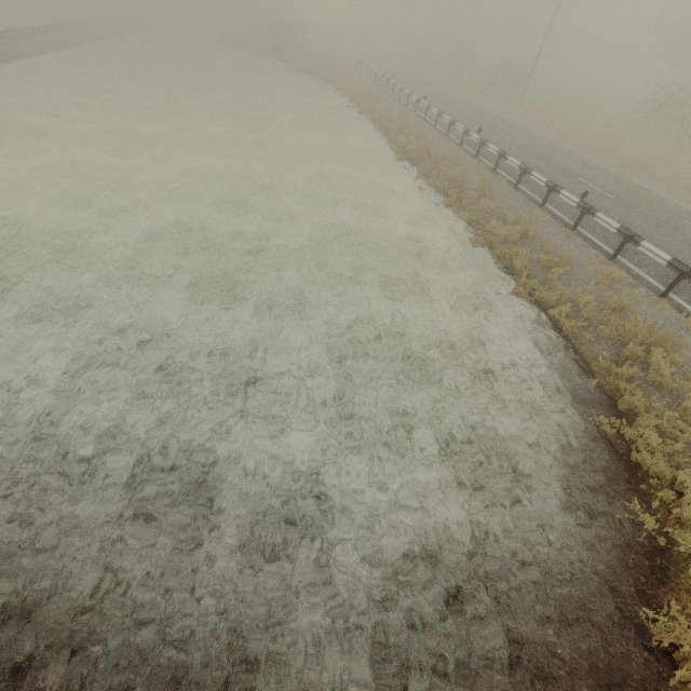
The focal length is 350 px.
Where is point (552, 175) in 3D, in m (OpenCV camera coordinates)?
(9.87, -8.12, 16.50)

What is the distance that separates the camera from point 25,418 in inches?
234

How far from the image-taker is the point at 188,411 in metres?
6.34

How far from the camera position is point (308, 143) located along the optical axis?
19.5 meters

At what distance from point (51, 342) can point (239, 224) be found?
266 inches

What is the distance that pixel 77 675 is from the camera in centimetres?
377

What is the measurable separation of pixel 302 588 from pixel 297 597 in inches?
4.5

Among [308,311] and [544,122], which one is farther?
[544,122]

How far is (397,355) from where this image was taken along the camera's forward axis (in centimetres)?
796

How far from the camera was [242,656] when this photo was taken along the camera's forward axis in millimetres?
4012

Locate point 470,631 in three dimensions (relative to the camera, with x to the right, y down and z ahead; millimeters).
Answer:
(1581, 3619, 4379)

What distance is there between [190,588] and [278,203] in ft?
41.2

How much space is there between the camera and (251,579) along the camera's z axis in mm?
4570

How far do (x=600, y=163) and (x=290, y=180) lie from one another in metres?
18.0

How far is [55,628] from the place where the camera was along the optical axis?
4023 mm

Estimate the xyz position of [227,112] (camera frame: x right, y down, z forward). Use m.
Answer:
(-7.83, -15.40, 22.88)

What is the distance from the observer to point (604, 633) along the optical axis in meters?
4.44

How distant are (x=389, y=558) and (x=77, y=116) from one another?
89.3 feet

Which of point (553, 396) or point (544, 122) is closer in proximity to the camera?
point (553, 396)

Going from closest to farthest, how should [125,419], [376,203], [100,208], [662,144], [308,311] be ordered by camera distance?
1. [125,419]
2. [308,311]
3. [100,208]
4. [376,203]
5. [662,144]

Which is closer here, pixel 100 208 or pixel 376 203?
pixel 100 208

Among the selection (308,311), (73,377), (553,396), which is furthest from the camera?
(308,311)
